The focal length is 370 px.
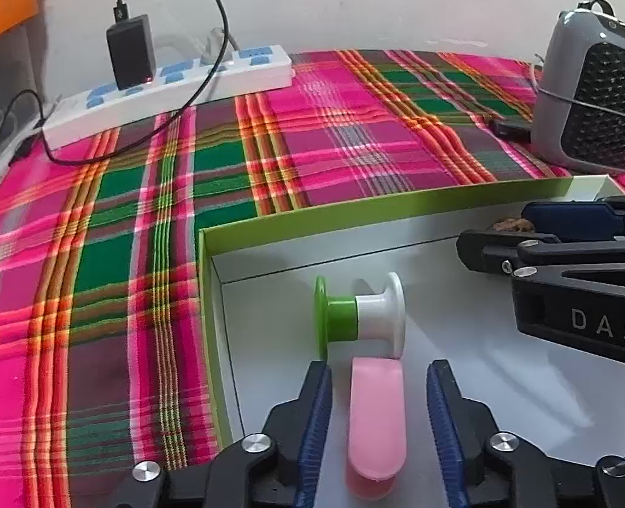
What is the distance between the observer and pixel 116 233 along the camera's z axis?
201mm

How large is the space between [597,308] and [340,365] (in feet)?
0.322

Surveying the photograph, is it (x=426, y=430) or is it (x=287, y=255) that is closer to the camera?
(x=426, y=430)

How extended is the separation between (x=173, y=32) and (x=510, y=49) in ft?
1.625

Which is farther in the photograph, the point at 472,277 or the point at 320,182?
the point at 320,182

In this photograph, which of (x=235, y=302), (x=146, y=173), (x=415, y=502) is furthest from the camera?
(x=146, y=173)

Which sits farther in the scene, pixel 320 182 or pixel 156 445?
pixel 320 182

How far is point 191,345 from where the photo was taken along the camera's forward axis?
0.151 metres

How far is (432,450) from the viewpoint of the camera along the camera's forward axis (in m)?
0.116

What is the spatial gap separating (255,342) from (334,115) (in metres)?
0.205

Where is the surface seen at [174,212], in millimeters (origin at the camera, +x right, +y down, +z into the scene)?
(-82, -25, 209)

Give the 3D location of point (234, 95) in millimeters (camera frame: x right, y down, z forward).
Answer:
(-76, -145, 319)

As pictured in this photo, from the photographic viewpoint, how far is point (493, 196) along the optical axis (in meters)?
0.171

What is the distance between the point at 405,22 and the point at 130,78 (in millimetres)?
360

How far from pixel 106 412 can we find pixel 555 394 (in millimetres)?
192

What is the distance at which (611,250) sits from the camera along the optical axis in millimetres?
82

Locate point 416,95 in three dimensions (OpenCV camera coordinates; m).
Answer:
(0.093, -0.153, 0.322)

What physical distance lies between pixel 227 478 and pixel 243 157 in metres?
0.213

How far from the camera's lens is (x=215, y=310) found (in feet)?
0.458

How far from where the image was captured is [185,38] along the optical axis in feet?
1.350

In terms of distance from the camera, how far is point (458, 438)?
7.1 cm

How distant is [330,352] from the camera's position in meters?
0.146

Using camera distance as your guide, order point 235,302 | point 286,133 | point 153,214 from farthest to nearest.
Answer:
1. point 286,133
2. point 153,214
3. point 235,302
